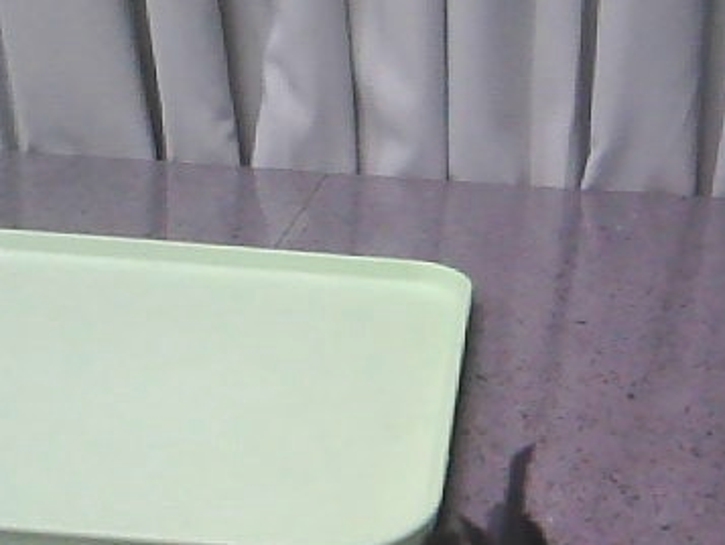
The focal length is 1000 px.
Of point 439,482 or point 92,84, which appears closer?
point 439,482

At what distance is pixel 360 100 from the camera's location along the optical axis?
30.54 inches

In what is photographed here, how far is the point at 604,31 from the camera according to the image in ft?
2.286

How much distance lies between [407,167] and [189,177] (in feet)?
0.522

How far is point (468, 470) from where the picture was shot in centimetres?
35.3

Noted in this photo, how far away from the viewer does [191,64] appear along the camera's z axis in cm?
77.0

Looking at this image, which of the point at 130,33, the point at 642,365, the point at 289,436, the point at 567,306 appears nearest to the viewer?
the point at 289,436

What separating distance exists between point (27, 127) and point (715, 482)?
61.5 cm

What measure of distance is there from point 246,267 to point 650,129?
339 mm

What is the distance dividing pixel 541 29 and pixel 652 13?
78 millimetres

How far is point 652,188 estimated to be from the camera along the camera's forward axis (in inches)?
28.75

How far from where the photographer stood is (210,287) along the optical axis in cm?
51.5

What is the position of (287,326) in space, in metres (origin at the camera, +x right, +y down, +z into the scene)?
(-0.035, 0.025, 0.469)

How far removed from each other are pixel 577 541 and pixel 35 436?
194 mm

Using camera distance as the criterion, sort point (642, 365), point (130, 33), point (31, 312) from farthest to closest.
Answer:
point (130, 33)
point (31, 312)
point (642, 365)

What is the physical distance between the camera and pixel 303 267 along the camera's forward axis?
53.4 cm

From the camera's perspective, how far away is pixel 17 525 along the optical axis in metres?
0.299

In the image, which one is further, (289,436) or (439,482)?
(289,436)

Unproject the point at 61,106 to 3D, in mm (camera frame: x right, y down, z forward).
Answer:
(-223, -123, 789)

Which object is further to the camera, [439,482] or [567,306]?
[567,306]

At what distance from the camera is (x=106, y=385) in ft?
1.337

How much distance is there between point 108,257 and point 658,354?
0.950 feet

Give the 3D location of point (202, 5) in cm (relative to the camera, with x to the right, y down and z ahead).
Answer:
(-11.5, -19.3, 75.9)
